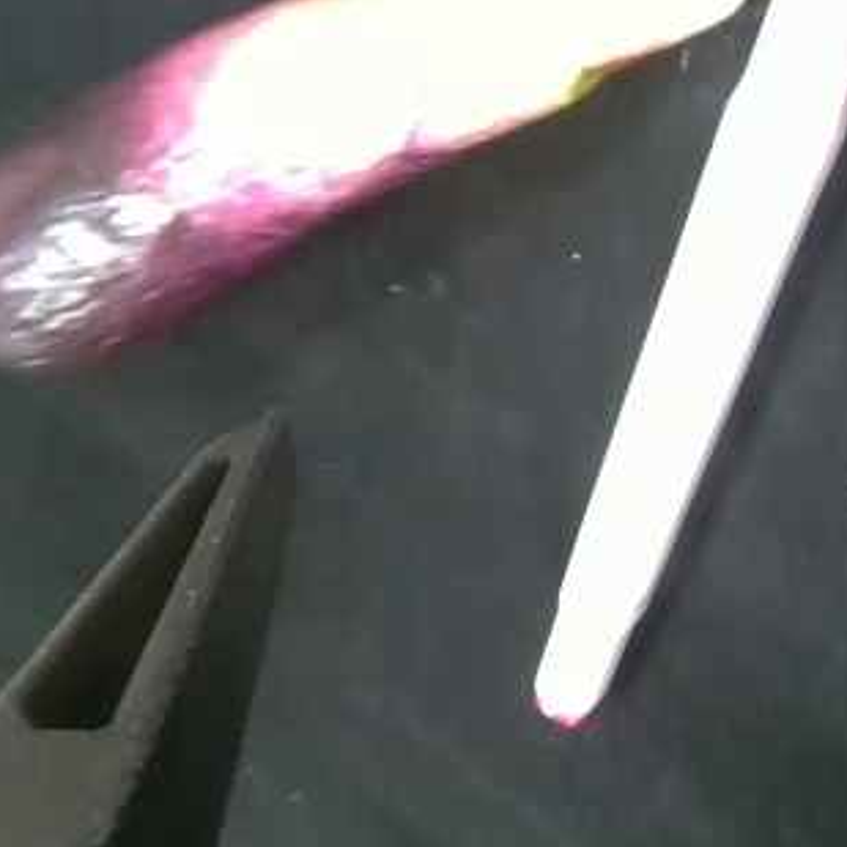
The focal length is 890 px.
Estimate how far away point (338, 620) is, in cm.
22.4
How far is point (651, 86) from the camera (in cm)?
13.0
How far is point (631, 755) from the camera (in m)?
0.196
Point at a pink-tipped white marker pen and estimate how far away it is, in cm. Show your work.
Pixel: (694, 379)
Edges: (649, 330), (746, 367)
Size in pixels = √((746 − 649)² + (367 − 330)²) = 104 px
Real size ≈ 1.6 cm
Depth = focal length × real size ÷ size in pixels = 890 × 1.6 ÷ 104 = 13.7 cm
